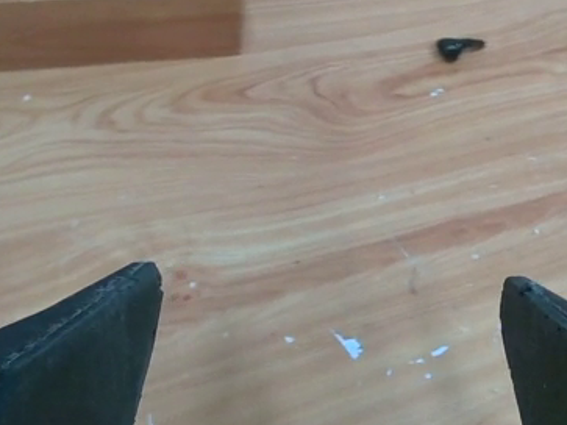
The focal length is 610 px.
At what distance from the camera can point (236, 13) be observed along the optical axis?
0.319 meters

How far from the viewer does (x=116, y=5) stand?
30.2 cm

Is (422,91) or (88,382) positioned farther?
(422,91)

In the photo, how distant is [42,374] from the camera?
96mm

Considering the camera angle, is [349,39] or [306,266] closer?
[306,266]

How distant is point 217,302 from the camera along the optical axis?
0.283m

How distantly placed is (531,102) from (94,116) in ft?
0.811

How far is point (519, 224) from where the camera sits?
31.4 centimetres

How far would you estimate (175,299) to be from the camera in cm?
28.2

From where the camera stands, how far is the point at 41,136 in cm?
31.5

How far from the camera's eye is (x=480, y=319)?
0.289 metres

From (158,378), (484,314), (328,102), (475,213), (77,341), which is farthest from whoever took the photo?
(328,102)

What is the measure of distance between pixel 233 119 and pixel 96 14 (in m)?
0.084

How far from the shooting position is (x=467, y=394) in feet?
0.893

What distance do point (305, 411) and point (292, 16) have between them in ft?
0.747

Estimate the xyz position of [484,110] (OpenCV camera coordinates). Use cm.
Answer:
(11.7, -6.0, 34.7)

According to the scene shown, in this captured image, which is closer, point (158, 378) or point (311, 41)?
point (158, 378)

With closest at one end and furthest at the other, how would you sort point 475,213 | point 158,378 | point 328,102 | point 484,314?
point 158,378
point 484,314
point 475,213
point 328,102

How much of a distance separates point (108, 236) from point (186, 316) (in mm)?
54

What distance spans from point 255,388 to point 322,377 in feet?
0.098

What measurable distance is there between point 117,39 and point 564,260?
259 mm

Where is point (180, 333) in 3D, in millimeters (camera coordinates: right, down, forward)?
(-45, 54, 275)

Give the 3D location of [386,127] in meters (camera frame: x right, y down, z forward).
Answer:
(0.057, -0.047, 0.335)
